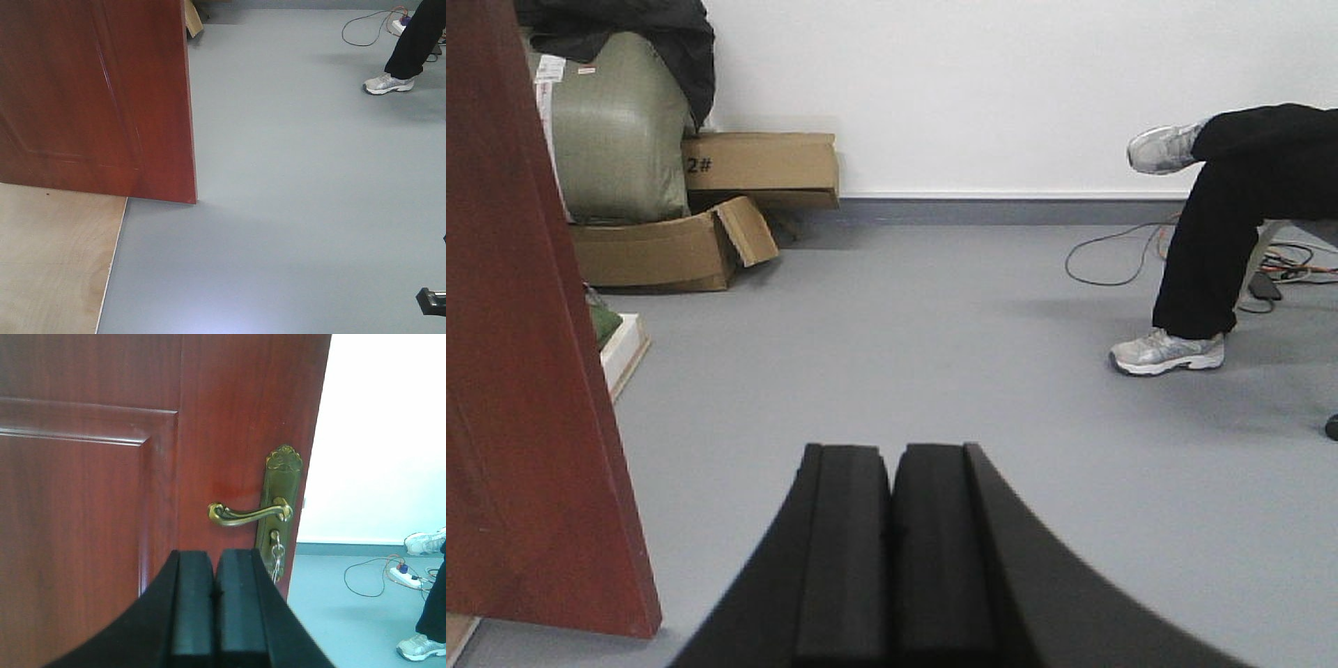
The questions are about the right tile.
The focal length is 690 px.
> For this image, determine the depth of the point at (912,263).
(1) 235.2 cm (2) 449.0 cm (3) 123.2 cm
(1) 235.2 cm
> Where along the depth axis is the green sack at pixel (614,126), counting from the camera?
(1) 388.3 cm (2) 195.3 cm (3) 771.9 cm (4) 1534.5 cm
(2) 195.3 cm
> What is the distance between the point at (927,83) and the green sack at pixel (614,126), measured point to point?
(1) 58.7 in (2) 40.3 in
(2) 40.3 in
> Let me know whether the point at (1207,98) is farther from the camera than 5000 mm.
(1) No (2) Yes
(1) No
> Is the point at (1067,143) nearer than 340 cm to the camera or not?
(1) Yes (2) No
(1) Yes
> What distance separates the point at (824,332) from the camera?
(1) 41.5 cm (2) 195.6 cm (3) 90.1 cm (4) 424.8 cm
(2) 195.6 cm
